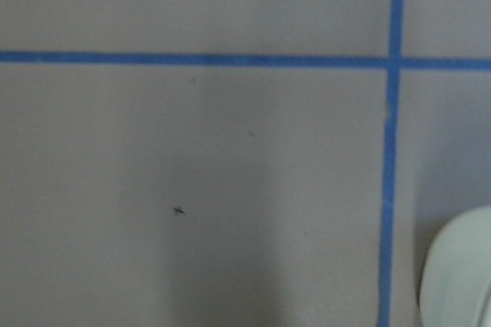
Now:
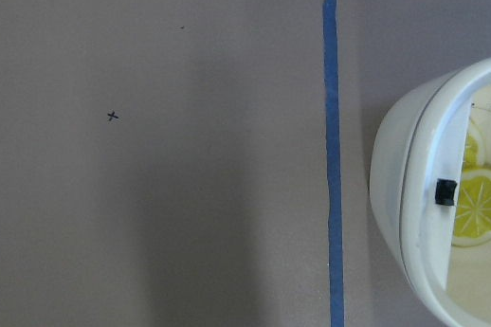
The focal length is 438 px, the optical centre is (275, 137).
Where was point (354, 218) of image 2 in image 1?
[401, 326]
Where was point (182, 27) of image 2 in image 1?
[251, 134]
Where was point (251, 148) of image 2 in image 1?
[308, 251]
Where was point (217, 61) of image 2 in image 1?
[282, 167]
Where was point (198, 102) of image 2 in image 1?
[261, 204]
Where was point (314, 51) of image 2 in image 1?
[373, 166]
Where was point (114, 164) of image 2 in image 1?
[176, 256]
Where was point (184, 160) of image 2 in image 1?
[243, 258]
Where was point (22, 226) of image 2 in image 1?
[84, 307]
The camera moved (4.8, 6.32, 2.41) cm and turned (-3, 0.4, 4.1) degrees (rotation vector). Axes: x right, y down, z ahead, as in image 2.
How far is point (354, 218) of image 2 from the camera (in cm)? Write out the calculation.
Same point in image 1: (401, 326)
Lens distortion: small
With the camera's turn undone = (401, 326) rotated by (3, -0.4, -4.1) degrees = (407, 290)
Parallax in y = 290 - 218 = 72 px
Pixels from centre = 290 - 137 = 153 px
Depth = (focal length * move down - pixels from centre * move ahead) / parallax = (438 * 6.32 - 153 * 2.41) / 72 = (2768.16 - 368.73) / 72 = 2399.43 / 72 = 33.3 cm
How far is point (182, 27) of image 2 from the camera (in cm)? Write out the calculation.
Same point in image 1: (251, 134)
Lens distortion: small
With the camera's turn undone = (251, 134) rotated by (3, -0.4, -4.1) degrees = (247, 113)
Parallax in y = 113 - 27 = 86 px
Pixels from centre = 113 - 137 = -24 px
Depth = (focal length * move down - pixels from centre * move ahead) / parallax = (438 * 6.32 - (-24) * 2.41) / 86 = (2768.16 - (-57.84)) / 86 = 2826 / 86 = 32.9 cm
